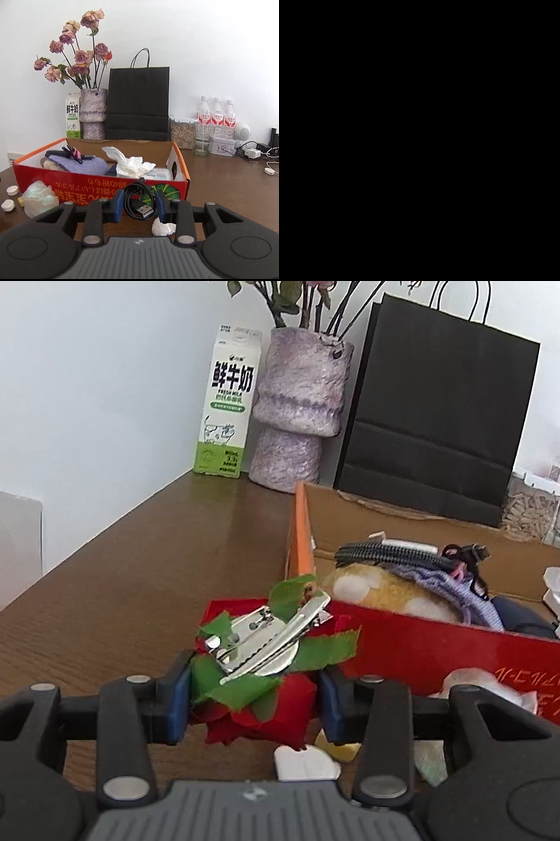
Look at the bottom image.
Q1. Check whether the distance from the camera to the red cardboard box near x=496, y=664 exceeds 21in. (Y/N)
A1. N

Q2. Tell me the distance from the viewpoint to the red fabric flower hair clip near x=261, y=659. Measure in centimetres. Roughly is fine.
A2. 12cm

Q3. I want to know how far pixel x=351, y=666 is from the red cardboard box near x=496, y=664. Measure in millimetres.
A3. 82mm

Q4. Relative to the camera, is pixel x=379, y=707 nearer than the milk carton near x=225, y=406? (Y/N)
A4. Y

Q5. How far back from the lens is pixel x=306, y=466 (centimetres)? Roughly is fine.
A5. 65cm

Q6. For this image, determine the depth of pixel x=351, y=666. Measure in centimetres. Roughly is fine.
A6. 22cm

